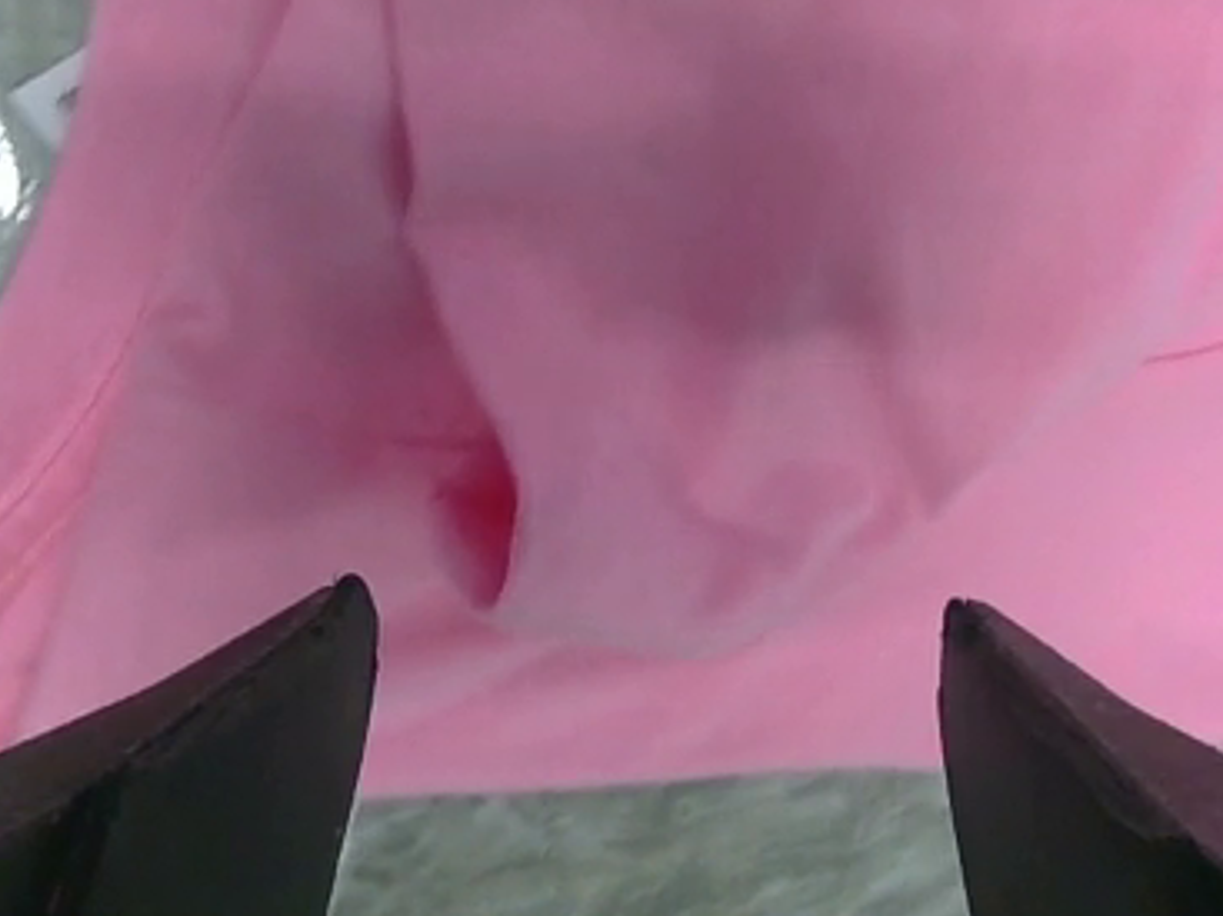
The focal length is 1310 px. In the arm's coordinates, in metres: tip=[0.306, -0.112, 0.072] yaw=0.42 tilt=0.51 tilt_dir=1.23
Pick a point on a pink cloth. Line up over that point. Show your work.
Pink cloth: at (734, 161)
Where the gripper would land: (520, 390)
Offset right in the picture ≈ 0.033 m
Offset up in the picture ≈ 0.033 m
Picture right, in the arm's axes = (cos(yaw), sin(yaw)) = (cos(0.42), sin(0.42)) = (0.913, 0.408)
Picture up, in the arm's axes = (-sin(yaw), cos(yaw)) = (-0.408, 0.913)
Move = offset right × picture right + offset up × picture up = 0.033 × (0.913, 0.408) + 0.033 × (-0.408, 0.913) = (0.017, 0.044) m
New position = tip + move = (0.306, -0.112) + (0.017, 0.044) = (0.323, -0.068) m
Distance to move = √(0.017² + 0.044²) = 0.047 m
Lined up already (within 0.02 m)? 0.047 ≥ 0.02, so no
